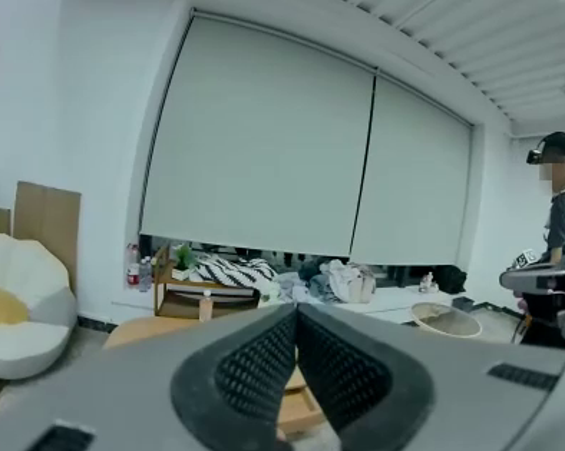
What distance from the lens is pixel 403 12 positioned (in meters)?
1.151

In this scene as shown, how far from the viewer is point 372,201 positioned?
1901 mm

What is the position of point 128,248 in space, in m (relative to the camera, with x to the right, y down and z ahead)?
(-1.044, 0.175, 1.325)

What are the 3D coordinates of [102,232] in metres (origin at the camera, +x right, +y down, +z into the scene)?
(-1.176, 0.073, 1.215)

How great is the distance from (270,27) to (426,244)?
2.698 meters

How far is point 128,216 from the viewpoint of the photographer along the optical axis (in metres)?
1.271

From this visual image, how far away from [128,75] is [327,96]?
1.531 meters

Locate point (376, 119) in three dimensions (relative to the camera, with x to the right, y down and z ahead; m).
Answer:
(0.881, -0.990, 1.780)

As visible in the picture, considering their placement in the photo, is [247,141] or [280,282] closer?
[247,141]

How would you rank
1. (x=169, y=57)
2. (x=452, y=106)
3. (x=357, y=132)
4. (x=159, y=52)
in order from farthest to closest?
(x=452, y=106)
(x=357, y=132)
(x=169, y=57)
(x=159, y=52)

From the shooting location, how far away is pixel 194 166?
1484 mm

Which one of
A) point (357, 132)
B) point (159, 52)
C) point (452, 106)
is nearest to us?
point (159, 52)

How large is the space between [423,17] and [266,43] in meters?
1.401

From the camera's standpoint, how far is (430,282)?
84.78 inches

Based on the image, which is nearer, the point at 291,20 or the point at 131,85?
the point at 131,85

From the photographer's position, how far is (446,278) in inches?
86.34

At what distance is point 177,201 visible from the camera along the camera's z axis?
149.5 cm

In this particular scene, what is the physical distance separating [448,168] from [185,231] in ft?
9.311

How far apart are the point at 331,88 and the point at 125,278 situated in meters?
2.188

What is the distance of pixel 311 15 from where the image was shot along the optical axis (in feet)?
4.070

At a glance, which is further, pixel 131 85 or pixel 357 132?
pixel 357 132

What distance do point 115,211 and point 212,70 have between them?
48.26 inches

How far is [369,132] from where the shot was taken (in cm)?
178.2
